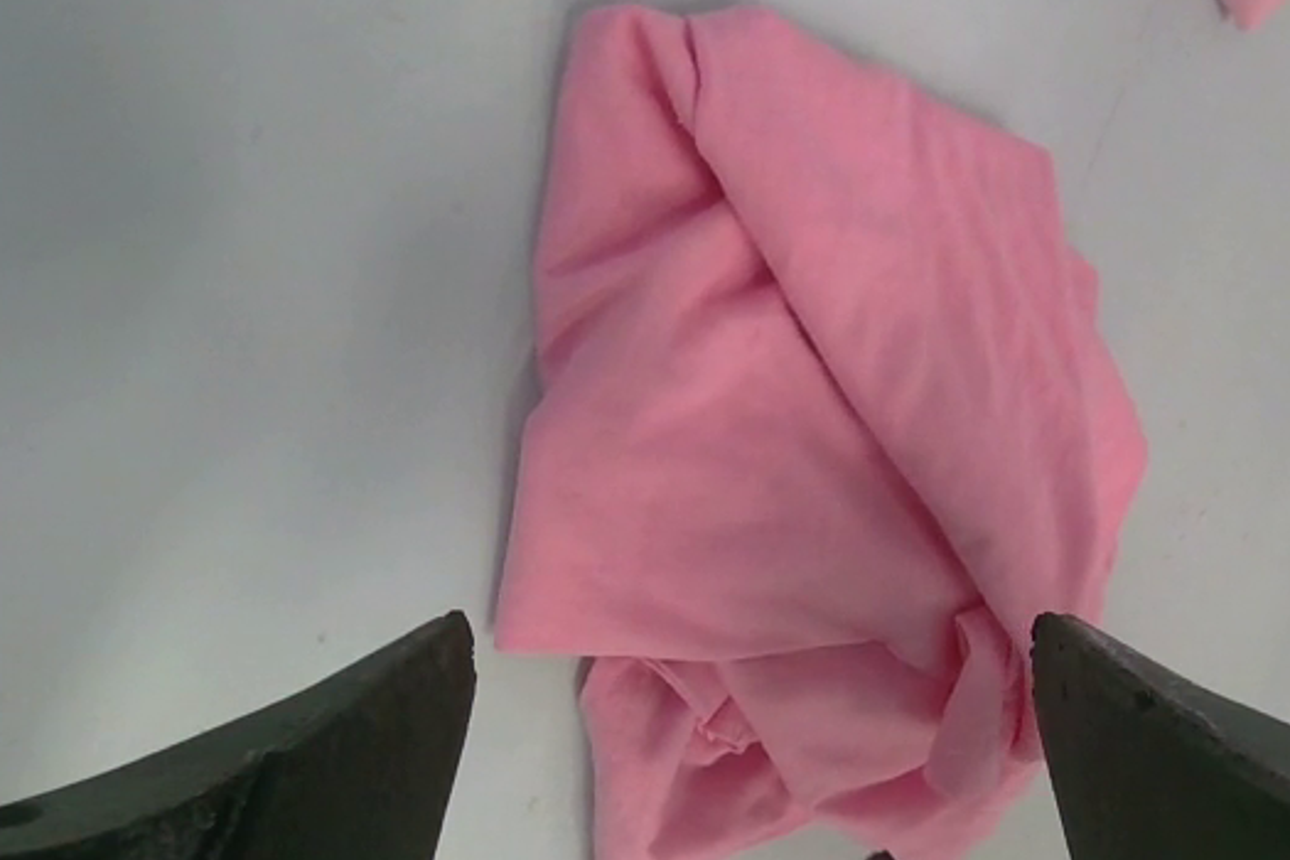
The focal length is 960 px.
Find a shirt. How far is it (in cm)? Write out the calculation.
Pixel: (750, 664)
Edges: (785, 834), (872, 67)
Span in the image = sqrt((872 - 785)^2 + (834 - 67)^2) = 772 px
Actual span: about 24.3 cm
Depth = focal length * actual span / span in the image = 960 * 24.3 / 772 = 30.2 cm
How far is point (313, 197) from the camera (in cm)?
20.0
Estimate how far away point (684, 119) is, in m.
0.22
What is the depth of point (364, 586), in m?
0.23
